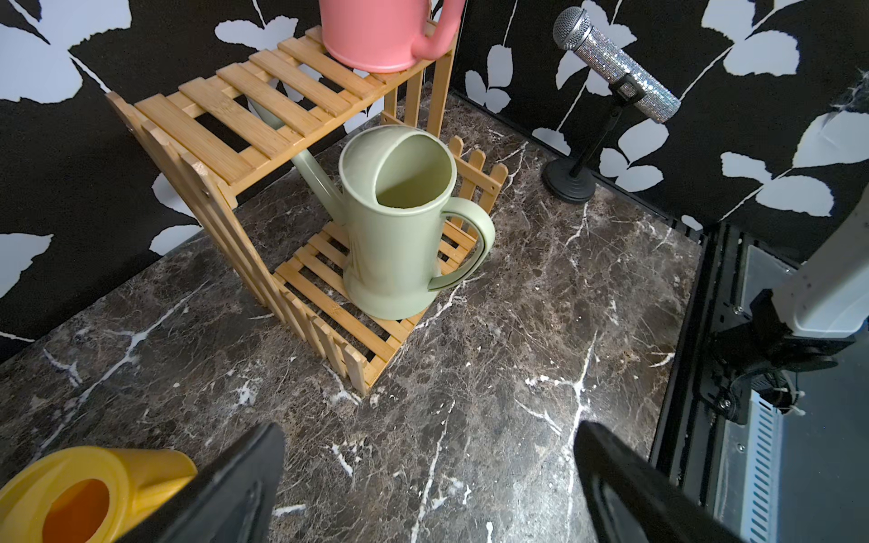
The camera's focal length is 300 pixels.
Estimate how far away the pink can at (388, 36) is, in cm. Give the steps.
Physical span ~ 11.3 cm
Edges: (322, 36), (453, 36)
Apparent span = 453 - 322 = 131 px
Depth = focal length * physical span / apparent span = 300 * 11.3 / 131 = 25.9 cm
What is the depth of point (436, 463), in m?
0.371
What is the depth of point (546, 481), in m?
0.376
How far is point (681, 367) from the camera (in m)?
0.479
